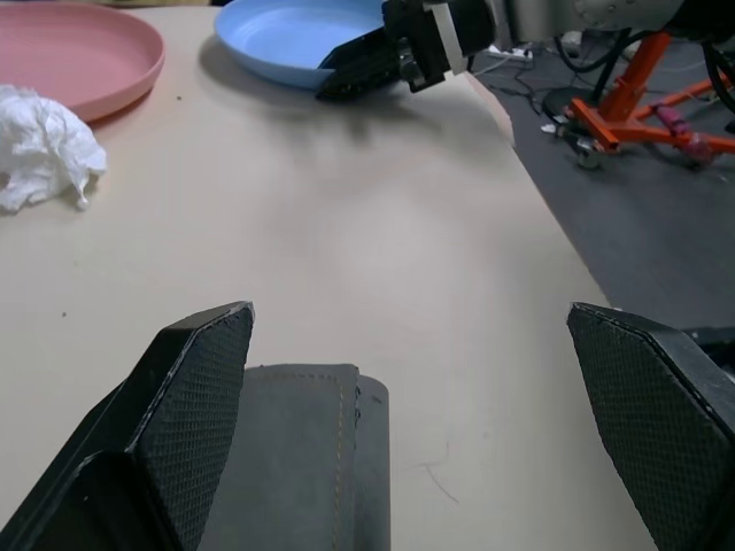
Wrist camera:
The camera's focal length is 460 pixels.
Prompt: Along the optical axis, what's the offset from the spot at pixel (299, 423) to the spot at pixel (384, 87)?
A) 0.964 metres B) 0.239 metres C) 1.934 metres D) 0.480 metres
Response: B)

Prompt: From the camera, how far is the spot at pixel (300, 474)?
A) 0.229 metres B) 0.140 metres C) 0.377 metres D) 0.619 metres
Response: B)

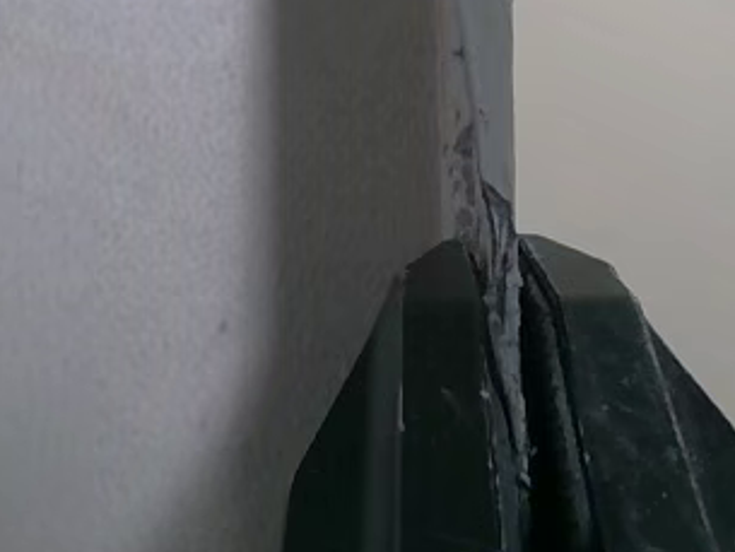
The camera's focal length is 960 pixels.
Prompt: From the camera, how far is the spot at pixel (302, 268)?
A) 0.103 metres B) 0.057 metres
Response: A)

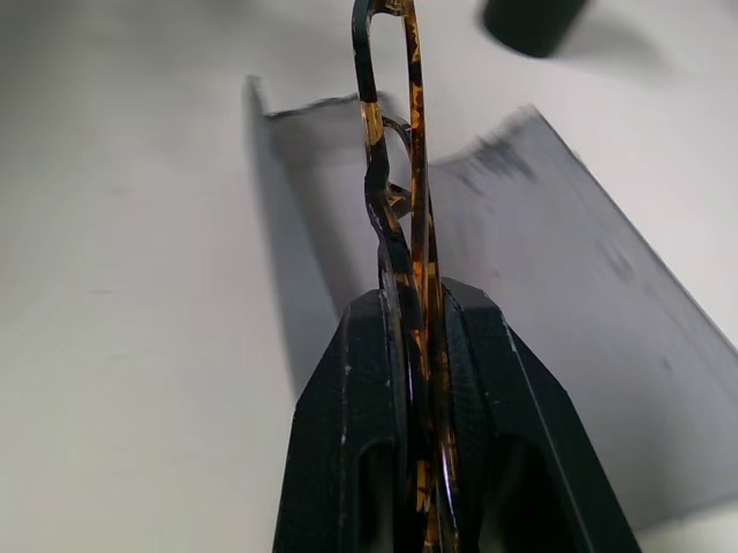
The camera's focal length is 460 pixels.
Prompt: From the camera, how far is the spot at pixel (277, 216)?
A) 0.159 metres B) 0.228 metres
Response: A)

